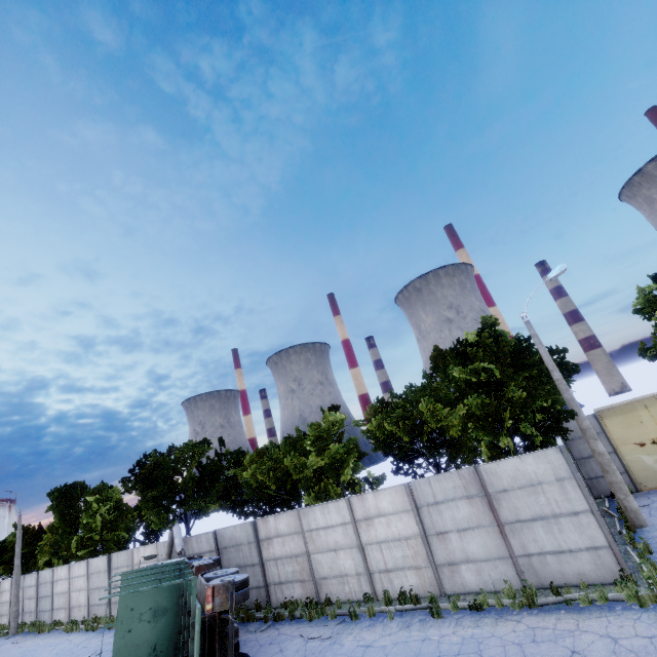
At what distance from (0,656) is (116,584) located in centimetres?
792

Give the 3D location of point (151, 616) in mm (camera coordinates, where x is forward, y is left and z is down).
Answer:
(13117, 7071, 11498)

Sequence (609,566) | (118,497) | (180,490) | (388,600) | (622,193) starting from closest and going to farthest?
(609,566) < (388,600) < (180,490) < (118,497) < (622,193)

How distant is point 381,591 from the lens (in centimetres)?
1266

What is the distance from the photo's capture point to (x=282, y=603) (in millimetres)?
14867

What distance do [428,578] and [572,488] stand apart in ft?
19.4

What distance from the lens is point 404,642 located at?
9.65 m

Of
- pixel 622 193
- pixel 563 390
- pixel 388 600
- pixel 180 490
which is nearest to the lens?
pixel 388 600

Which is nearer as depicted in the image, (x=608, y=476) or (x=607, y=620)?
(x=607, y=620)

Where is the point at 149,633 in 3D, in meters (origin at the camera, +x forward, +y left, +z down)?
(12.88, 7.02, 11.97)

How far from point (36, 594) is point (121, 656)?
79.2 feet

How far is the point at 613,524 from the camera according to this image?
13016 millimetres

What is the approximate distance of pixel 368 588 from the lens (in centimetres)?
1295

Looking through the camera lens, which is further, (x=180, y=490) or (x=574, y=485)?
(x=180, y=490)

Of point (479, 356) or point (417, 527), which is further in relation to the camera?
point (479, 356)

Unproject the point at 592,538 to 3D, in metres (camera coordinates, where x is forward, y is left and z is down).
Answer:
(9.71, -7.81, 6.21)

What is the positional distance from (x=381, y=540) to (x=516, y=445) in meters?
6.76

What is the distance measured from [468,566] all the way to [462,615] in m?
1.55

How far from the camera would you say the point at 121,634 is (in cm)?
1255

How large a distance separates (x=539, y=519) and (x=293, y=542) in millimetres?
10253

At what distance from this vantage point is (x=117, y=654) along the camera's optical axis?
1229 cm

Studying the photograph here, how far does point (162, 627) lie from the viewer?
516 inches

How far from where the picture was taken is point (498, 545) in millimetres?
10984
